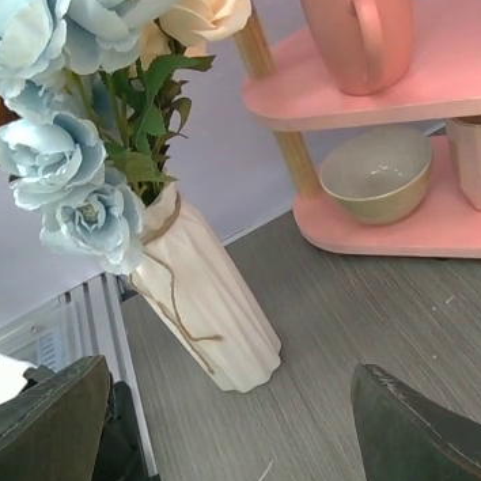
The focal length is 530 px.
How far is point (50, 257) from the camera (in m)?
0.734
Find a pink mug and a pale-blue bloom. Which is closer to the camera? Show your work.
Pink mug: at (360, 26), depth ≈ 36.2 cm
Pale-blue bloom: at (55, 159), depth ≈ 26.2 cm
Depths: 26.2 < 36.2
Closer: pale-blue bloom
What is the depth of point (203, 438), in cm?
52.9
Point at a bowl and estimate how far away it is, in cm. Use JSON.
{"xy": [375, 175], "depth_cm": 57.8}
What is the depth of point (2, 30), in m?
0.178
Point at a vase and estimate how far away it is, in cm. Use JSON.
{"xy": [188, 277], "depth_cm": 40.8}
